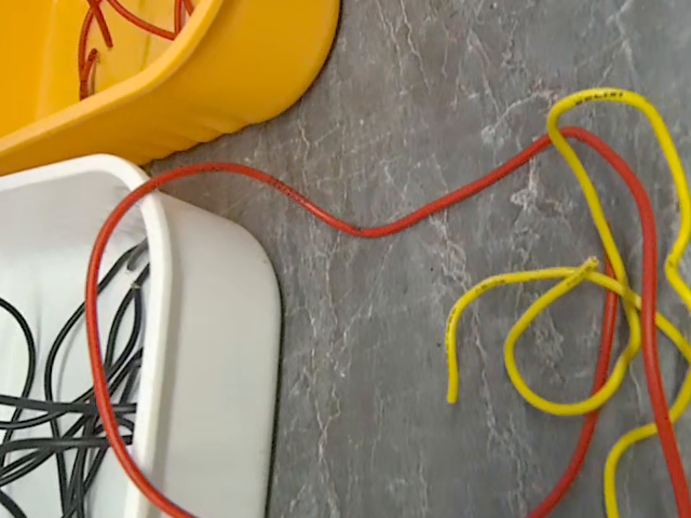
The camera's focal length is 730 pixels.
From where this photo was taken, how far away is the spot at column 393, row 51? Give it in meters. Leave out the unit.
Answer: 0.269
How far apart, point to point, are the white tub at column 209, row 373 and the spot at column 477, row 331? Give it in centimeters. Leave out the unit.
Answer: 8.6
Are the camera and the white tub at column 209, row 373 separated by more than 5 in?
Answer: yes
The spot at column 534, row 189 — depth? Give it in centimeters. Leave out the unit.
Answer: 22.0
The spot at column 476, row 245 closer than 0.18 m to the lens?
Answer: no
